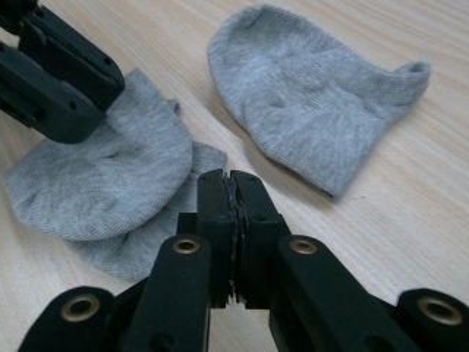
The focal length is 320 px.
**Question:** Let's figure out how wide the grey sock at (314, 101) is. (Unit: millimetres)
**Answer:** 91

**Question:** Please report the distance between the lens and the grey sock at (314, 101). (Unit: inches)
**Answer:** 6.0

